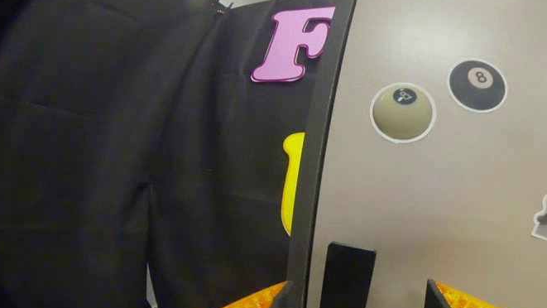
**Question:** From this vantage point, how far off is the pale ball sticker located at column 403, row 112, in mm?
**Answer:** 166 mm.

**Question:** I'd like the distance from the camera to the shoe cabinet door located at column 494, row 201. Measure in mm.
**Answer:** I'd say 125 mm.

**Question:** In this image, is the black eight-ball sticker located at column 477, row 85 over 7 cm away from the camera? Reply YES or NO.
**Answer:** YES

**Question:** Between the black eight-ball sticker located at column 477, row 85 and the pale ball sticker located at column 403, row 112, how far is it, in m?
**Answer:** It's about 0.059 m.

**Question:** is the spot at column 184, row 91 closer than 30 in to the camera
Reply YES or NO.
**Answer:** NO

